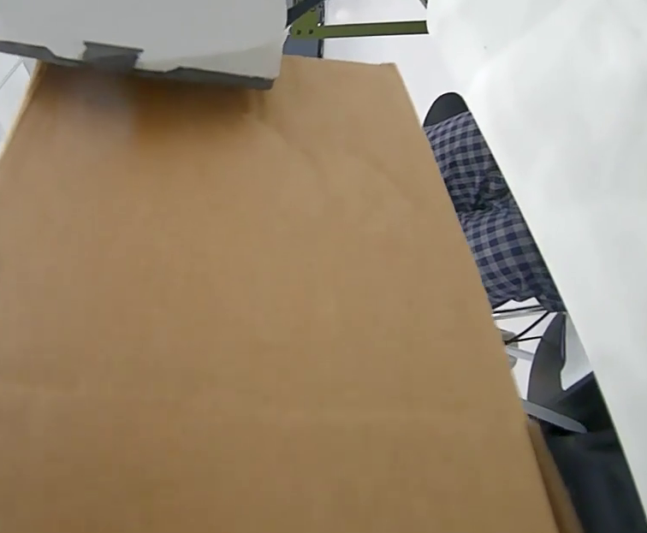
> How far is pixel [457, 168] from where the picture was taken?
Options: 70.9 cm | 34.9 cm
70.9 cm
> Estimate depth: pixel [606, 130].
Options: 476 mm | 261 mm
261 mm
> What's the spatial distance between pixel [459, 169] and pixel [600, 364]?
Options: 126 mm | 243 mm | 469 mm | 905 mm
469 mm
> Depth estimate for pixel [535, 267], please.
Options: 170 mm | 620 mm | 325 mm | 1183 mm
620 mm
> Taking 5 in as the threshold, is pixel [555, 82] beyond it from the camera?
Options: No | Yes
Yes
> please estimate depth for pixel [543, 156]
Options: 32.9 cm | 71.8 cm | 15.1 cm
32.9 cm
